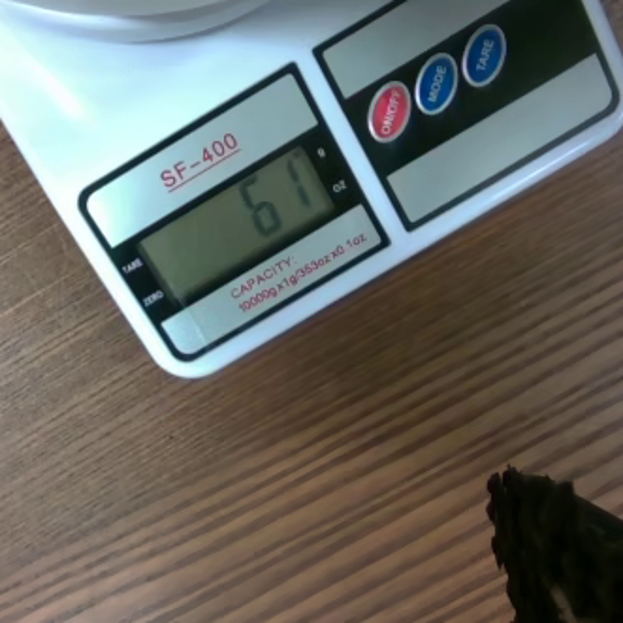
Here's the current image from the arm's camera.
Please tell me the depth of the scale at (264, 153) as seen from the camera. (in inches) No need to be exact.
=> 6 in
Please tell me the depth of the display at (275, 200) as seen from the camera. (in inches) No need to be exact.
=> 6 in
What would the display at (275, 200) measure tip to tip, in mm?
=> 50 mm
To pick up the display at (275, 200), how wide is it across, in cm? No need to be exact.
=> 2 cm
